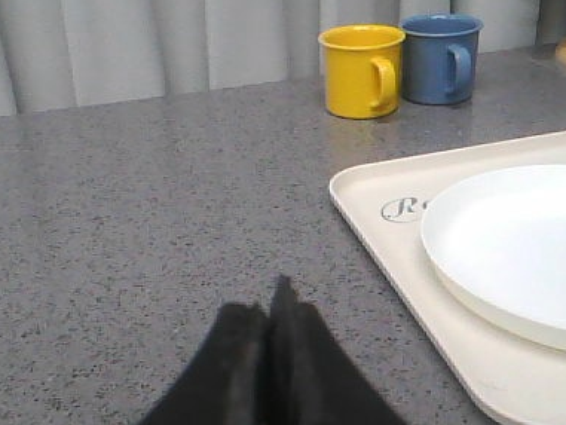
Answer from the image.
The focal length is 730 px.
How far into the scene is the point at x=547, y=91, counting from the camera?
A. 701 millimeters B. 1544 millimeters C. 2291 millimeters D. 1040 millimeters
A
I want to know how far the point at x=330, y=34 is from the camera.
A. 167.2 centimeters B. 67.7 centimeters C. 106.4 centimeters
B
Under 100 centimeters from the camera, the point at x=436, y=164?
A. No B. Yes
B
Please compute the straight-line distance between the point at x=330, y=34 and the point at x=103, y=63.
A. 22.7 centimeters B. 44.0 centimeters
A
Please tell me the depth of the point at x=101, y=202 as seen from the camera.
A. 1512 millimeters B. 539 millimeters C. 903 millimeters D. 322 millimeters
B
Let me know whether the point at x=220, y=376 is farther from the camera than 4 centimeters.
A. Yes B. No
A
